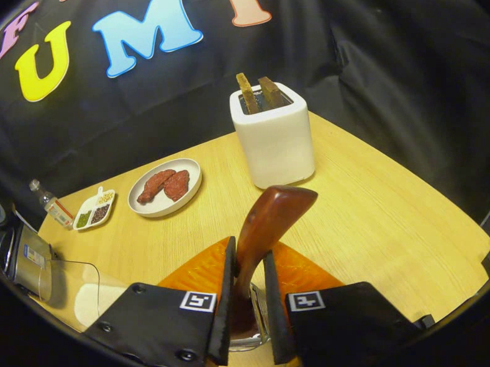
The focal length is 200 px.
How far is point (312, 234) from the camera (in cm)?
26.6
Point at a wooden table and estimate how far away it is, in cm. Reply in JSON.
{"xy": [377, 214], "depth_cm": 25.2}
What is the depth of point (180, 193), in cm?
41.9
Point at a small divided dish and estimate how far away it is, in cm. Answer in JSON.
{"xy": [95, 211], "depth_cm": 43.5}
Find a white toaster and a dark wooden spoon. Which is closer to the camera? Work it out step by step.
White toaster: pixel (274, 137), depth ≈ 30.5 cm
Dark wooden spoon: pixel (275, 214), depth ≈ 9.9 cm
Depths: 9.9 < 30.5
Closer to the camera: dark wooden spoon
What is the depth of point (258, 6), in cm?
58.5
